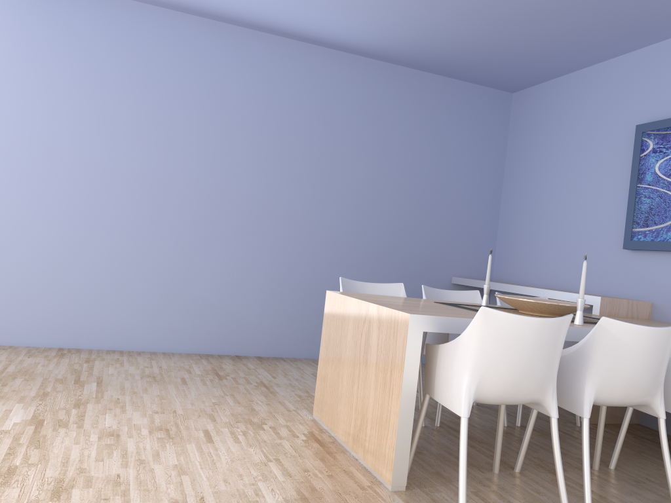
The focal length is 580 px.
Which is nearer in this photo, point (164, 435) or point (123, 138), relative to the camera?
point (164, 435)

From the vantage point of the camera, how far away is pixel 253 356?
4.87 metres

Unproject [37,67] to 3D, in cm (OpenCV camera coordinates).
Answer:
(-218, -135, 425)

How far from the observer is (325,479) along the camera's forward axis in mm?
2393

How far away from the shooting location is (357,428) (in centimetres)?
270

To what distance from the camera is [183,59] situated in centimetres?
461

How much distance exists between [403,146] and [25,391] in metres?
3.60

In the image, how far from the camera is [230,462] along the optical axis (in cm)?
246

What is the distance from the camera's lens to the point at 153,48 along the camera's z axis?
4.53 meters

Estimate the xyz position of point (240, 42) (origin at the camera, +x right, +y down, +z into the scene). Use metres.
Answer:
(-0.78, -1.72, 4.76)

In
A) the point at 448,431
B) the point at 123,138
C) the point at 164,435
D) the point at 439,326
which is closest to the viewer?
the point at 439,326

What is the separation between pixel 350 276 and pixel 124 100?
2350 millimetres

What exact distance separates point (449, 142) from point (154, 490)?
4.25 metres

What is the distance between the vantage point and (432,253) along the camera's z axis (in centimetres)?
546

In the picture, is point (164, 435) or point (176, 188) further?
point (176, 188)

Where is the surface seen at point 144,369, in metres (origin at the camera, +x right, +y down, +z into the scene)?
(-1.31, 0.81, 3.99)

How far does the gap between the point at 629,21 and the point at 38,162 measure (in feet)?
14.0

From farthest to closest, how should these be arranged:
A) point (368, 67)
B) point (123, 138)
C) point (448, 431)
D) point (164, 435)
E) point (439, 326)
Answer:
point (368, 67) > point (123, 138) > point (448, 431) > point (164, 435) > point (439, 326)

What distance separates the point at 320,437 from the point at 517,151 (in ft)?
12.2

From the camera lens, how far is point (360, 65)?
514 centimetres

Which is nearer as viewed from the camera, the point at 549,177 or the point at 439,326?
the point at 439,326

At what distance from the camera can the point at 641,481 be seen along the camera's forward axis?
2.79 meters

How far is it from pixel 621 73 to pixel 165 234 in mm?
3756
